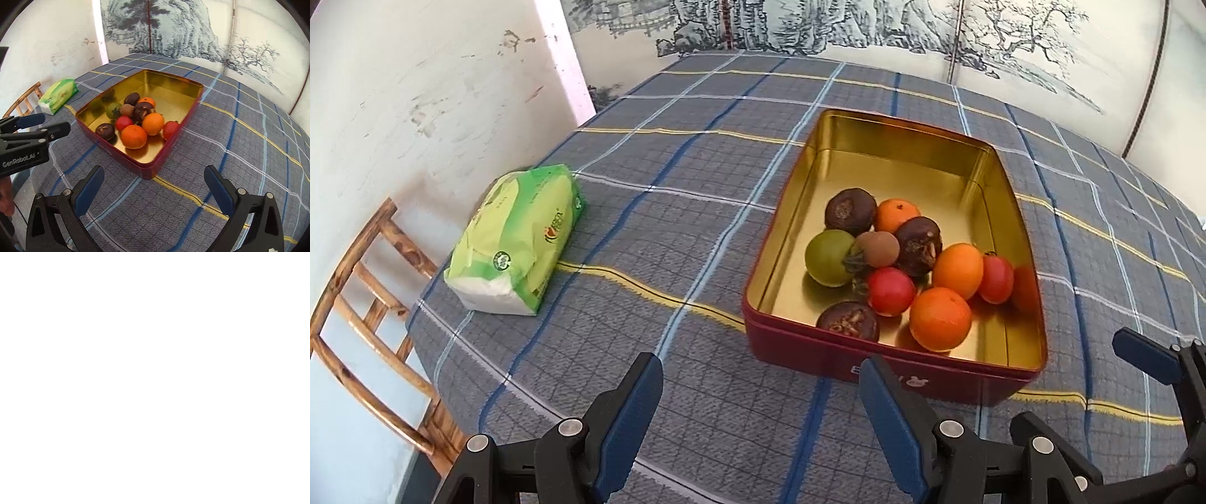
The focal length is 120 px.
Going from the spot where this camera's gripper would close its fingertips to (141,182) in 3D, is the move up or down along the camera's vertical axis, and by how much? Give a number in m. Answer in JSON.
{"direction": "down", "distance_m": 0.038}

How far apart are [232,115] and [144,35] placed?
0.748 m

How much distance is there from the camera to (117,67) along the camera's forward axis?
18.63 inches

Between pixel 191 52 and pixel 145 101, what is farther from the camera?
pixel 191 52

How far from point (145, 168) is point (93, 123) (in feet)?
0.559

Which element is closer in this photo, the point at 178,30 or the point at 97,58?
the point at 178,30

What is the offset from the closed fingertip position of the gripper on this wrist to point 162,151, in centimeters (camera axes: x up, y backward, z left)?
(1.2, -1.0, -0.9)

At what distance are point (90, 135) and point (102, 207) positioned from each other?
0.112 metres

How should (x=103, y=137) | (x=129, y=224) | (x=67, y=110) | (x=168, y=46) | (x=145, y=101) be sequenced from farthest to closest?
1. (x=168, y=46)
2. (x=67, y=110)
3. (x=145, y=101)
4. (x=103, y=137)
5. (x=129, y=224)

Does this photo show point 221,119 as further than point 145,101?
Yes

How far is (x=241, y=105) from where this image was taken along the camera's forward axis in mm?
285

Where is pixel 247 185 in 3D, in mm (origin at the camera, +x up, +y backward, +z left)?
(-92, -142, -161)

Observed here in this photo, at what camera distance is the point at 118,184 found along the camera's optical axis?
6.18 inches

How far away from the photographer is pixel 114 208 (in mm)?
131

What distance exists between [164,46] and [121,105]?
24.97 inches

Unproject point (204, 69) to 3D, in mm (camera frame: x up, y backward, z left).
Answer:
(286, -462, -235)

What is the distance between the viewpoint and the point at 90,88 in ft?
1.139

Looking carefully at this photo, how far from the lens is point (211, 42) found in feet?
1.471

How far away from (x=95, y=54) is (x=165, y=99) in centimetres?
103.8

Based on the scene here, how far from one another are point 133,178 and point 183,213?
89 millimetres

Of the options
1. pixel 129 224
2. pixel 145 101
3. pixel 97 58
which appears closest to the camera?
pixel 129 224

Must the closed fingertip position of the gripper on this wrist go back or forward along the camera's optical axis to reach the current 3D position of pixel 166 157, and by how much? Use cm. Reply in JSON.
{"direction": "forward", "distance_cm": 4.6}

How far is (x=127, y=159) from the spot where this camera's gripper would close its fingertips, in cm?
3.4

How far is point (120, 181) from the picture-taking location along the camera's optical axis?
0.161m

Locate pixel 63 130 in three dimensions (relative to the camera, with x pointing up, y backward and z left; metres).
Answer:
(0.001, -0.116, 0.112)

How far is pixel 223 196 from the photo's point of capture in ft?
0.214

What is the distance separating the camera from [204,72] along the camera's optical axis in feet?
1.427
